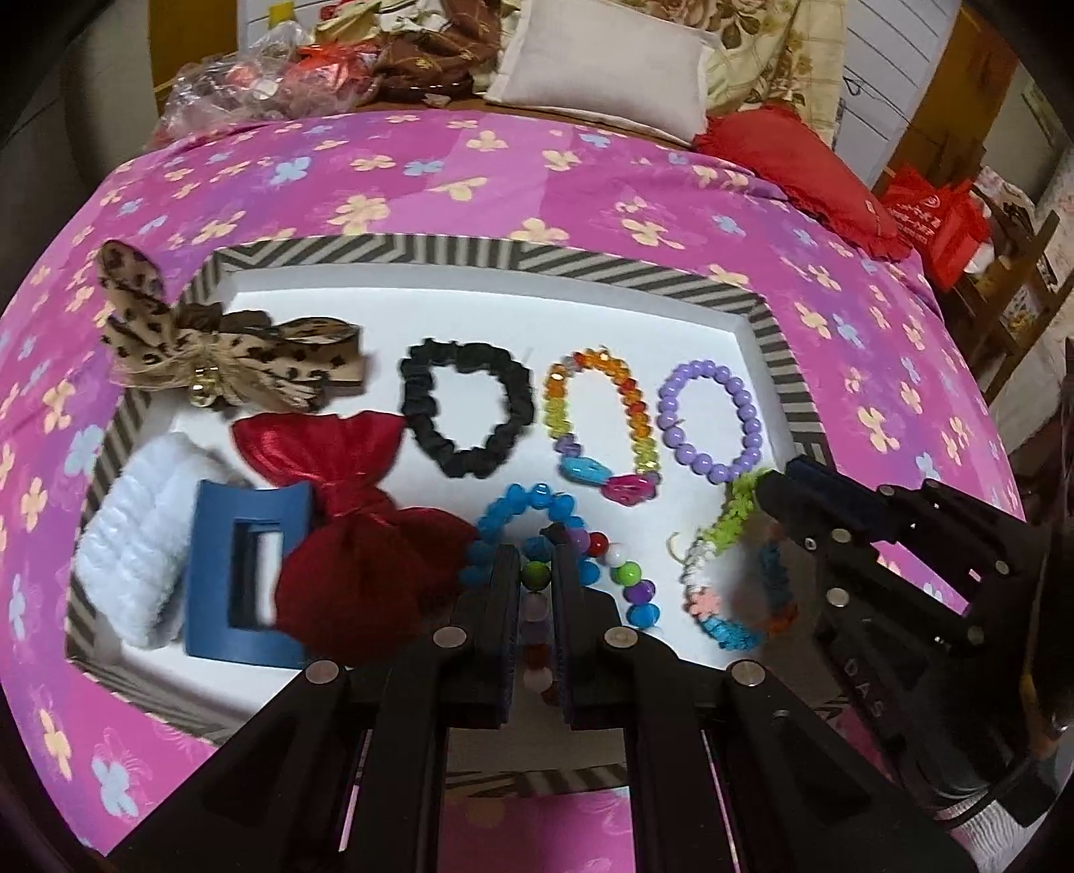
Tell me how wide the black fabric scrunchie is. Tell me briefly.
Best guess: 5.7 cm.
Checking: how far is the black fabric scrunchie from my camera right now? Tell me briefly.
Its depth is about 16.7 cm.
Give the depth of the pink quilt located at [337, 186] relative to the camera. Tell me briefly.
It's 26.9 cm away.
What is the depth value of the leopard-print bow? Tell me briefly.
It's 13.6 cm away.
